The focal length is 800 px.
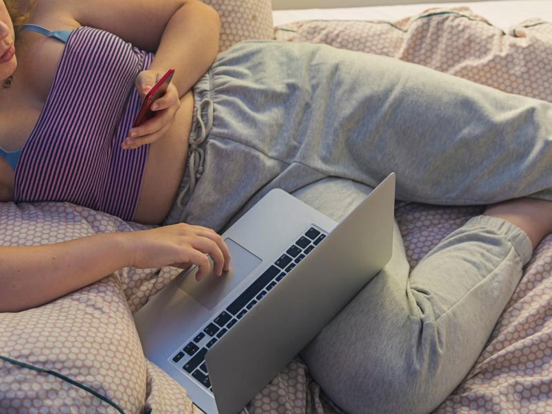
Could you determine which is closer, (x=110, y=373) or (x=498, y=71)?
(x=110, y=373)

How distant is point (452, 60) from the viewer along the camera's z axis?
4.95 ft

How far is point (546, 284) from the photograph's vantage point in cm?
120

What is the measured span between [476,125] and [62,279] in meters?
0.66

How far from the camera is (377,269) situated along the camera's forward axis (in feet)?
3.66

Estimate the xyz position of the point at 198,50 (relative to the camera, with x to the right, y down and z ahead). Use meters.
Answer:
(-0.13, -0.27, 1.34)

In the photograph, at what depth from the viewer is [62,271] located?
103 centimetres

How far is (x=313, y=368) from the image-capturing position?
110 cm

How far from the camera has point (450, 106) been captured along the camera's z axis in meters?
1.25

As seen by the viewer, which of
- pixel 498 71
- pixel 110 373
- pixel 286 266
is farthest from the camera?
pixel 498 71

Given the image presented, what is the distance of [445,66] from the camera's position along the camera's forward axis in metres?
1.50

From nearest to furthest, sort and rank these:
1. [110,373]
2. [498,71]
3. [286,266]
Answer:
[110,373]
[286,266]
[498,71]

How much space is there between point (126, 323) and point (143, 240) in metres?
0.12

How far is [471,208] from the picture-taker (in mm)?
1323

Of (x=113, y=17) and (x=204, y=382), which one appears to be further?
(x=113, y=17)

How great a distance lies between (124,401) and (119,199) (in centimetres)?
39

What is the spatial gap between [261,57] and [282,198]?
271 mm

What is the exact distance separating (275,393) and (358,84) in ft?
1.68

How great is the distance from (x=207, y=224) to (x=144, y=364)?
31 cm

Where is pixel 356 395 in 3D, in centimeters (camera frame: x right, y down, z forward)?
(10, 24, 105)

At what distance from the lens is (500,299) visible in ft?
3.79

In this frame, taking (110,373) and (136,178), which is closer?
(110,373)

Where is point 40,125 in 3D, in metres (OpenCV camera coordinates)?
(-0.35, -0.12, 1.17)
